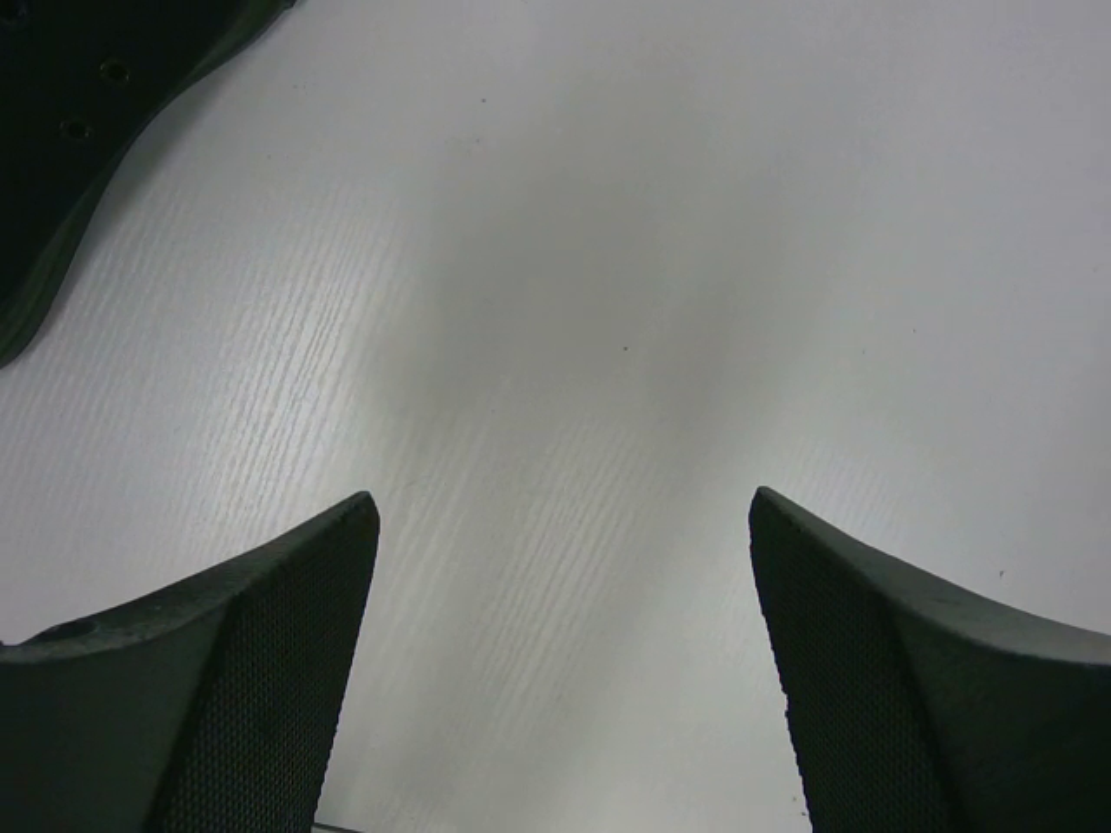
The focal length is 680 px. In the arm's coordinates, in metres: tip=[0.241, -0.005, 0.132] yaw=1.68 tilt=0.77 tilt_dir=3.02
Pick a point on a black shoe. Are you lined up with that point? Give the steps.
Black shoe: at (91, 68)
Going straight down, the gripper lands at: (495, 425)
Error right in the image ≈ -0.112 m
Error up in the image ≈ 0.108 m
Image right, in the arm's axes = (cos(yaw), sin(yaw)) = (cos(1.68), sin(1.68)) = (-0.109, 0.994)
Image up, in the arm's axes = (-sin(yaw), cos(yaw)) = (-0.994, -0.109)
Move = error right · image right + error up · image up = -0.112 · (-0.109, 0.994) + 0.108 · (-0.994, -0.109) = (-0.095, -0.123) m
New position = tip + move = (0.241, -0.005) + (-0.095, -0.123) = (0.146, -0.128) m
Length of the move = √((-0.095)² + (-0.123)²) = 0.155 m
Lined up (within 0.02 m)? 0.155 ≥ 0.02, so no
